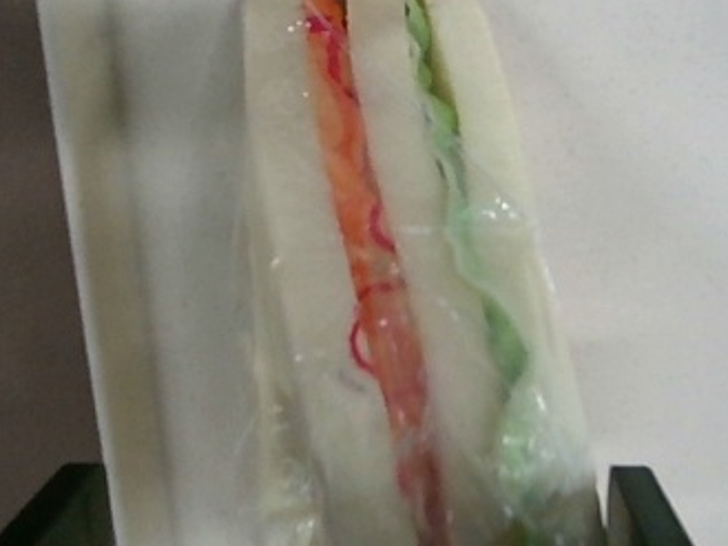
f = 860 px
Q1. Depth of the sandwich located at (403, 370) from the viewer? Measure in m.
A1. About 0.137 meters from the camera.

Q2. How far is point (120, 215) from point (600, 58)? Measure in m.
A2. Roughly 0.115 meters.

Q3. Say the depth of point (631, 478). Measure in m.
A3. Roughly 0.138 meters from the viewpoint.

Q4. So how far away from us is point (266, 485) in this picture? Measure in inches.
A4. Looks like 6.9 inches.

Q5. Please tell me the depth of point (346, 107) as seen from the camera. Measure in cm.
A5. Close to 15.3 centimeters.

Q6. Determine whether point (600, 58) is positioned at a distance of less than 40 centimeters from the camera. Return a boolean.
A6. true

